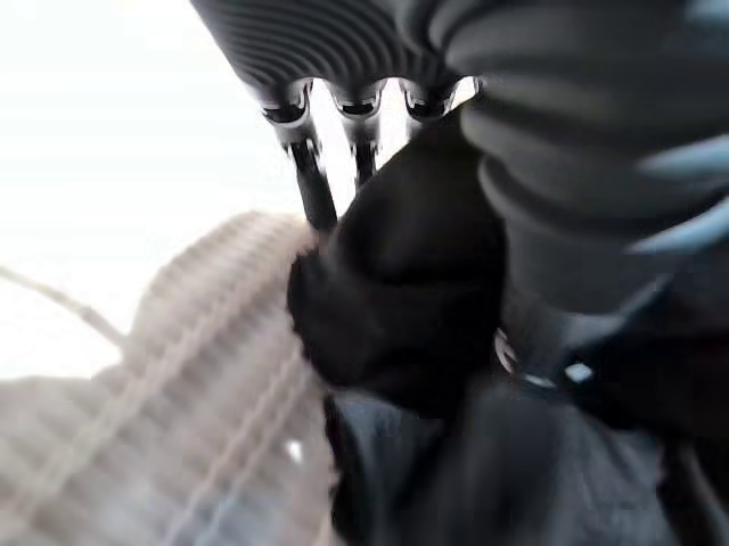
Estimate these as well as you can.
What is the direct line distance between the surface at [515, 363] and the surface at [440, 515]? 4.7cm
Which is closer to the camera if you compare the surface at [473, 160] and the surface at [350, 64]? the surface at [350, 64]
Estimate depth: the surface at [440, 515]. 9.7cm
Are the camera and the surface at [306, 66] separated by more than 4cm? yes
